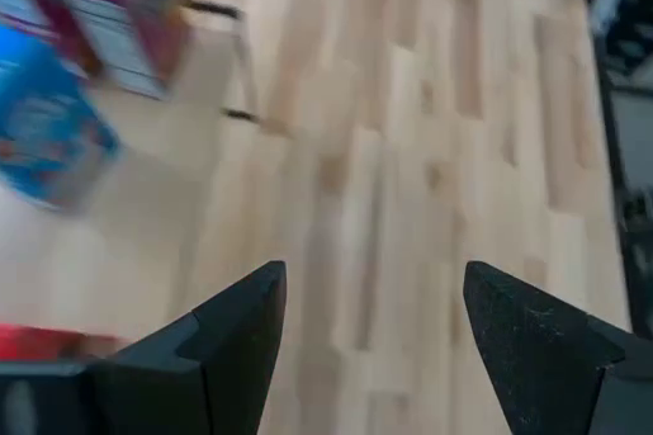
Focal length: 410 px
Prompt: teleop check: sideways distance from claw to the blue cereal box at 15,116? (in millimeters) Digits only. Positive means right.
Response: -199

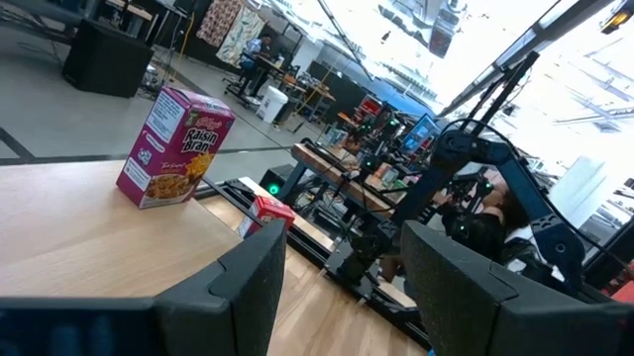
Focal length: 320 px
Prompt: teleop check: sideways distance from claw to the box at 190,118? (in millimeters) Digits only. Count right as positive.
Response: -132

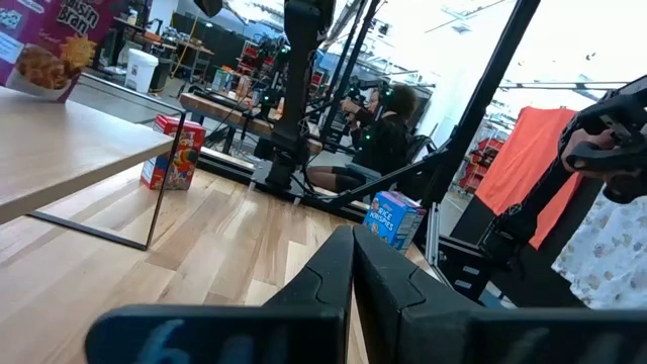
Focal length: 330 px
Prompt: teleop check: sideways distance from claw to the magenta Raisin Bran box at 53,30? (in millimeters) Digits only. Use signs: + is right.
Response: -251

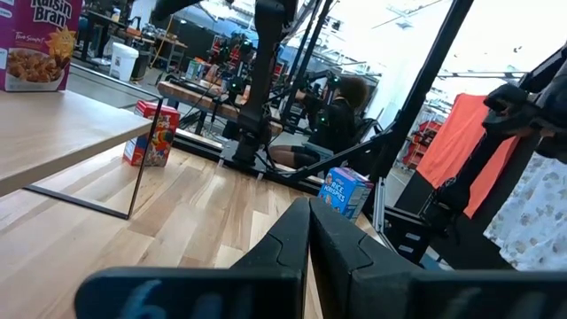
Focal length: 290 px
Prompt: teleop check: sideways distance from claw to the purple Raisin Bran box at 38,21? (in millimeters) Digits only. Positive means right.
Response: -250

